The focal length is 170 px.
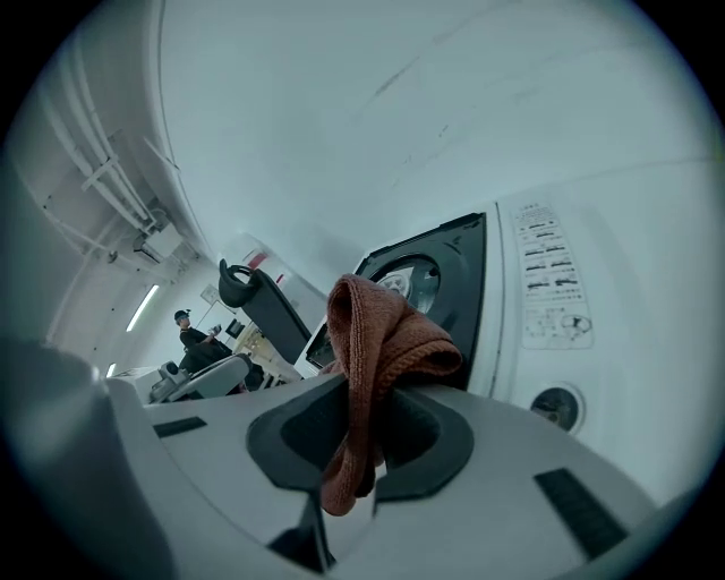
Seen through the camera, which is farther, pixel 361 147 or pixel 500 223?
pixel 361 147

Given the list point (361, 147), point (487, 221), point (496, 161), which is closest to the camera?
point (487, 221)

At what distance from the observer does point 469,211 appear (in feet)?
0.627

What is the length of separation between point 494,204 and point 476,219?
0.096 feet

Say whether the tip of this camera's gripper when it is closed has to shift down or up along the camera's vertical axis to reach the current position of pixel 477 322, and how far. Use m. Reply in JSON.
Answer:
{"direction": "up", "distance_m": 0.031}

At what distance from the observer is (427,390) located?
0.246 ft

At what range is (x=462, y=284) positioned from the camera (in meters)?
0.134

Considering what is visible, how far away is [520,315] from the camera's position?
0.270 feet

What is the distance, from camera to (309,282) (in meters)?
1.223

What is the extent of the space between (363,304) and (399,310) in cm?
2.4

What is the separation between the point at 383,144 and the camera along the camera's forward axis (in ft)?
0.978

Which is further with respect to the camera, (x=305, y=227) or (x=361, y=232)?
(x=305, y=227)

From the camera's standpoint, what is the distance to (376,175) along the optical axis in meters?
0.367

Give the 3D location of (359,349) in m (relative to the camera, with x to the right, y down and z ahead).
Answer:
(-0.002, 0.029, 0.081)

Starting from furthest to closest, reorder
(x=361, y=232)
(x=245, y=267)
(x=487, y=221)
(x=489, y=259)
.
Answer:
(x=245, y=267) → (x=361, y=232) → (x=487, y=221) → (x=489, y=259)

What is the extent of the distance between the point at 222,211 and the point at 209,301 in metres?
4.392

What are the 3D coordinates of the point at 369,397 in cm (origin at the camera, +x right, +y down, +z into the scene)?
(0.3, 5.3, 7.7)

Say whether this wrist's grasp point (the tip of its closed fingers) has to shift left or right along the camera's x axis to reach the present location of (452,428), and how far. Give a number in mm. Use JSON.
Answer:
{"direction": "right", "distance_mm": 39}

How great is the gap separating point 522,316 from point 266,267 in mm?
1289

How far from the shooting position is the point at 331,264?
846 millimetres

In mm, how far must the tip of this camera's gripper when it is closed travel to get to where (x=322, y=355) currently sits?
129

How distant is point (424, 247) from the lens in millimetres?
214

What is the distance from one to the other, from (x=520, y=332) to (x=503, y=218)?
12.6 centimetres

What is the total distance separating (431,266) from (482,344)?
111 mm

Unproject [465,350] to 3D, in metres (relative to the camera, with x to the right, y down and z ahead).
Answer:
(0.065, 0.039, 0.099)

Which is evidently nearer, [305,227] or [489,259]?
[489,259]

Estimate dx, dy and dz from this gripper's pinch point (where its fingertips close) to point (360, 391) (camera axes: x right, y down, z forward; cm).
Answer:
(0.5, -0.3, -3.0)
